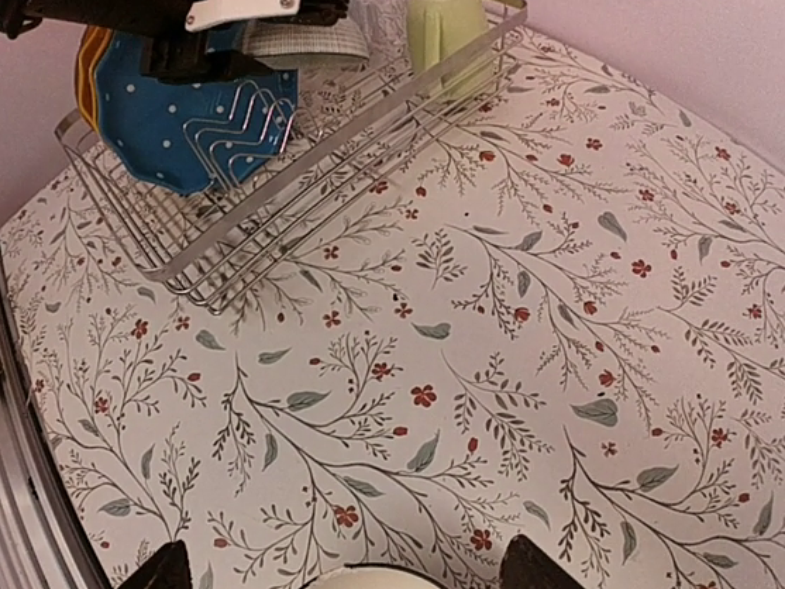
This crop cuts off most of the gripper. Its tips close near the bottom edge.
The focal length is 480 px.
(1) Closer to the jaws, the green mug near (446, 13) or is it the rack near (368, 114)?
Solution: rack
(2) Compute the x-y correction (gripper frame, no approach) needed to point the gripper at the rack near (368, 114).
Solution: 2.1 cm right; 8.3 cm up
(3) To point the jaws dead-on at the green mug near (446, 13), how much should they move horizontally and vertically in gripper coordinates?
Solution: 9.2 cm right; 17.6 cm up
